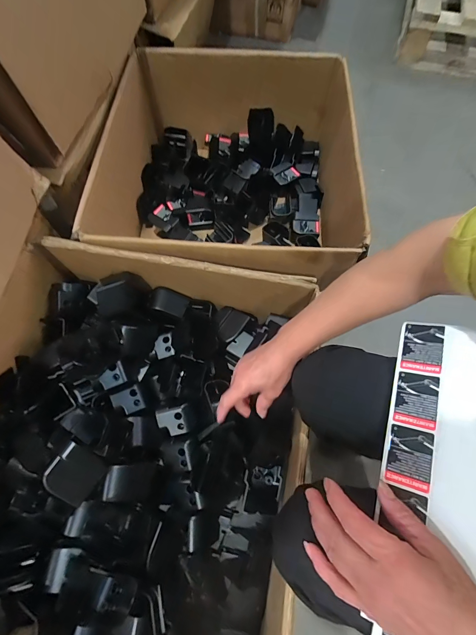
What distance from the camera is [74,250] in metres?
0.56

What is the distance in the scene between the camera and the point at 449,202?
1070 mm

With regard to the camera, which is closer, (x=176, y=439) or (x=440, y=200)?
(x=176, y=439)

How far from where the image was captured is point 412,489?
0.28 meters

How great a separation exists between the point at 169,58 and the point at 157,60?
36 mm

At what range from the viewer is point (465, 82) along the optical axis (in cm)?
121.0

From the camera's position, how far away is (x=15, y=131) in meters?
0.55

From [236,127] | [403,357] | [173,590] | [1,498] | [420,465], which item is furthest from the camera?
[236,127]

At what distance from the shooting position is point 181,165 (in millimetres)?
922

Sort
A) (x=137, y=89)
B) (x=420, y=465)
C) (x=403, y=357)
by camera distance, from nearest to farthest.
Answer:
(x=420, y=465), (x=403, y=357), (x=137, y=89)

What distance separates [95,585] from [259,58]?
3.616ft

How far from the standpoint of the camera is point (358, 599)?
248 mm

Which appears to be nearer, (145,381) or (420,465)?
(420,465)

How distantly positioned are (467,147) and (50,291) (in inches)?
51.66

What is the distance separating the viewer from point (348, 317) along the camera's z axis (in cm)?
35.0

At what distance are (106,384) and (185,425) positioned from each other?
159mm

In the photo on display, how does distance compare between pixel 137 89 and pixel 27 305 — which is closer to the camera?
pixel 27 305

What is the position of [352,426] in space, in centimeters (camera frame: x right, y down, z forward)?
(12.5, 11.9, 35.3)

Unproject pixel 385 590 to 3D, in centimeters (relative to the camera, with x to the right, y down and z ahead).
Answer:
(10.3, 19.0, 22.7)

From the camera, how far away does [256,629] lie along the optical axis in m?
0.48

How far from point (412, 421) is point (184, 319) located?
44.1cm

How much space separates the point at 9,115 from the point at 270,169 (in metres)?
0.63

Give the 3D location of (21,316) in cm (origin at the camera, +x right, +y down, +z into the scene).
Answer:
(-40.7, -0.1, 59.3)
